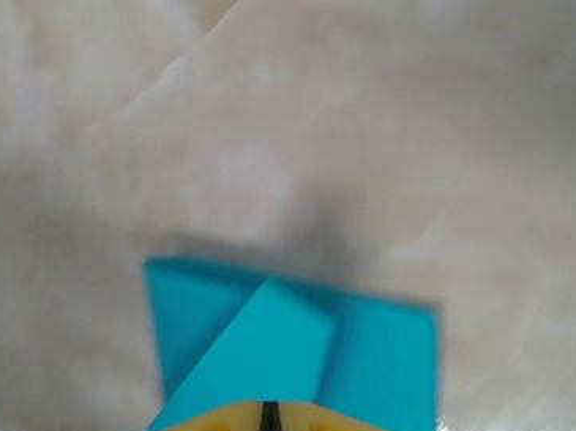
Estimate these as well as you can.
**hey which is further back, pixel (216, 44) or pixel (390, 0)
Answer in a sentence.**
Of pixel (216, 44) and pixel (390, 0), the one with the larger depth is pixel (216, 44).

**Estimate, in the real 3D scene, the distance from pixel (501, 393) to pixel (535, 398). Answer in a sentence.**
The Euclidean distance from pixel (501, 393) to pixel (535, 398) measures 0.8 cm.

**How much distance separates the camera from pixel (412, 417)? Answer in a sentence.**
The distance from the camera to pixel (412, 417) is 15.4 cm.

